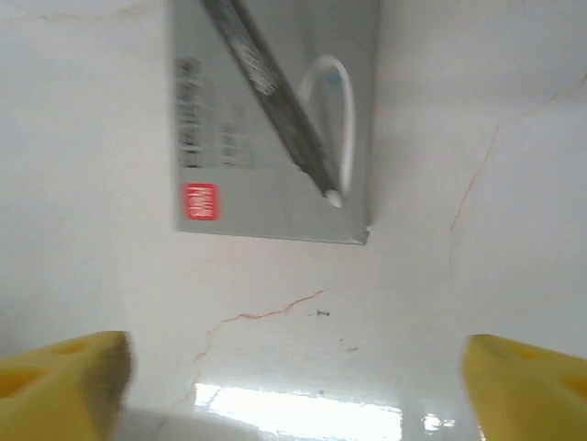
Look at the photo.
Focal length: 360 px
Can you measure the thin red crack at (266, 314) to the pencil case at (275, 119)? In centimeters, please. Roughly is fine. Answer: The distance is about 10 centimeters.
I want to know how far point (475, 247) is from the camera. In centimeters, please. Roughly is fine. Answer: Its depth is about 16 centimeters.
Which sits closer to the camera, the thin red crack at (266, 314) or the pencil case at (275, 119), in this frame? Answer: The pencil case is in front.
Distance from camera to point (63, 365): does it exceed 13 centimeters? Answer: No
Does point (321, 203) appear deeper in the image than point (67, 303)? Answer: No
